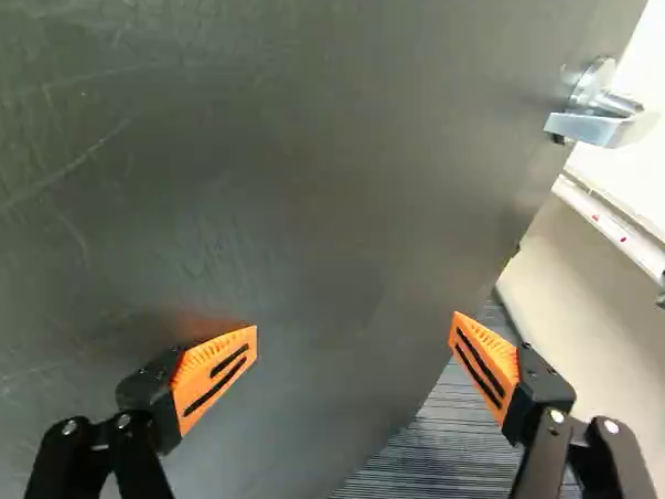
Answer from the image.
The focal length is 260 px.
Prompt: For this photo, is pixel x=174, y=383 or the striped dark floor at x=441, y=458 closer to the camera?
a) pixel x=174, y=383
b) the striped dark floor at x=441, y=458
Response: a)

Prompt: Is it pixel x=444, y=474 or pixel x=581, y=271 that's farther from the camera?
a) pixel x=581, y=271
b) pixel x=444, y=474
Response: a)

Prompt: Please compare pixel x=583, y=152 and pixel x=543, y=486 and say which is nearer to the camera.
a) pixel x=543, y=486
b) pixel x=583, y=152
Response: a)

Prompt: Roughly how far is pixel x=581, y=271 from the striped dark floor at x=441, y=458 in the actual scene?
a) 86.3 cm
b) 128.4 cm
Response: a)

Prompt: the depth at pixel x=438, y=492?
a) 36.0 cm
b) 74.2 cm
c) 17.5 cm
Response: b)

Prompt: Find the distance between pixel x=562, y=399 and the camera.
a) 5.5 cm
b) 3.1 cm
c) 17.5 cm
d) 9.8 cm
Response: d)

